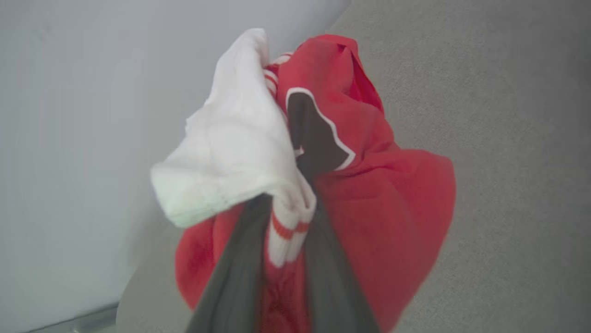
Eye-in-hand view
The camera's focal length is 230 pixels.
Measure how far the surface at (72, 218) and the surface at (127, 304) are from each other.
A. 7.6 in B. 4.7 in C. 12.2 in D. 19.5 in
A
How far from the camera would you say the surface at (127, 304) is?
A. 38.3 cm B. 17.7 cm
A
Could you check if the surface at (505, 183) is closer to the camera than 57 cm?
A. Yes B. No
A
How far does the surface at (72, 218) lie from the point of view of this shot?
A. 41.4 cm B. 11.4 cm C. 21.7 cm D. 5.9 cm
A
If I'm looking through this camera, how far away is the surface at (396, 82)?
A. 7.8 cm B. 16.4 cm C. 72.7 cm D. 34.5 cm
D
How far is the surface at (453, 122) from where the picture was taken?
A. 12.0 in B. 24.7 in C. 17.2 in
A
